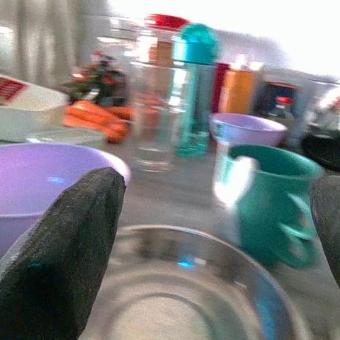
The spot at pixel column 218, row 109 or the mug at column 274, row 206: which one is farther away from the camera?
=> the spot at pixel column 218, row 109
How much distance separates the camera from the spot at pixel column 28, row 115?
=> 39.5cm
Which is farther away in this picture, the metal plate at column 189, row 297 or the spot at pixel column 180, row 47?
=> the spot at pixel column 180, row 47
